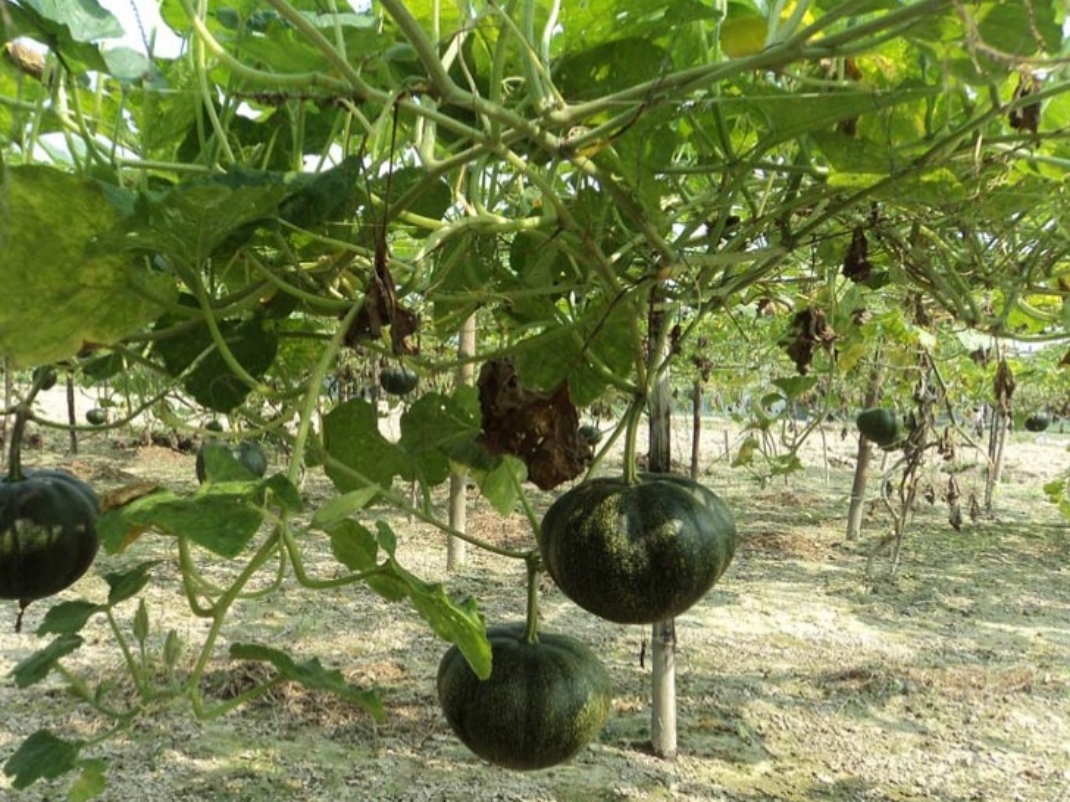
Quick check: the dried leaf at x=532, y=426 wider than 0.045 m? yes
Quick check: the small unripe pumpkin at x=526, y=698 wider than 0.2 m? no
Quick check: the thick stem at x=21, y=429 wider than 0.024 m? no
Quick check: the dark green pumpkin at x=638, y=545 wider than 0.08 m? yes
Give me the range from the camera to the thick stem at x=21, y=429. 126.6 cm
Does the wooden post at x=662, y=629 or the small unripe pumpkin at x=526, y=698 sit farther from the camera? the wooden post
